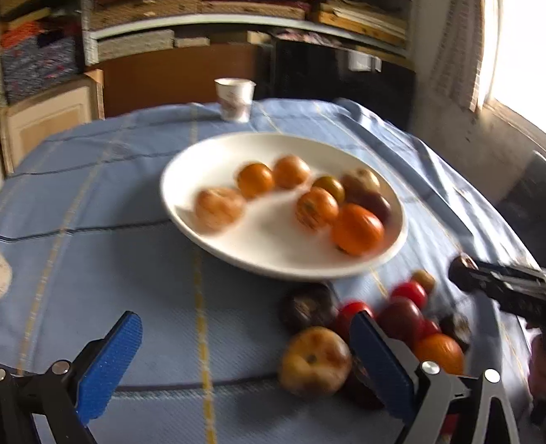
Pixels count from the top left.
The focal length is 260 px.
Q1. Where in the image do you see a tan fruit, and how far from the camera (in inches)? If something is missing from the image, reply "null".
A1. (314,362), 5 inches

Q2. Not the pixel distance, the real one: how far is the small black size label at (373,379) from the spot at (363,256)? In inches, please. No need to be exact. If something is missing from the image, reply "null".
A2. null

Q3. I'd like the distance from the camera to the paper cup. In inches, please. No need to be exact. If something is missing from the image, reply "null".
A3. 18

